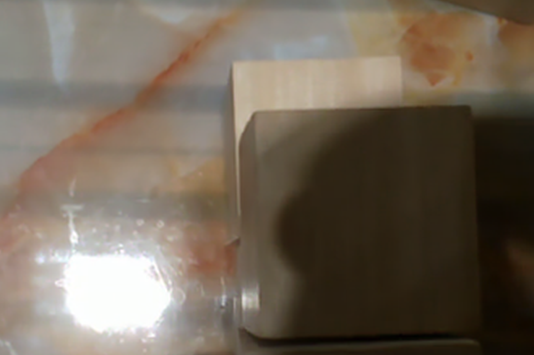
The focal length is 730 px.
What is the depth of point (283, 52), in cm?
31.1
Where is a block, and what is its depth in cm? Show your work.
Pixel: (356, 266)
Endpoints: (355, 110), (359, 335)
Size in the image = sqrt((359 - 355)**2 + (335 - 110)**2) = 225 px
True size ~ 5.9 cm
Distance from the camera = focal length * true size / size in the image = 730 * 5.9 / 225 = 19.1 cm
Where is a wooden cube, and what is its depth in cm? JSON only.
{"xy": [312, 83], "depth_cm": 25.2}
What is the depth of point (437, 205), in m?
0.194
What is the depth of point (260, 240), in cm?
19.1
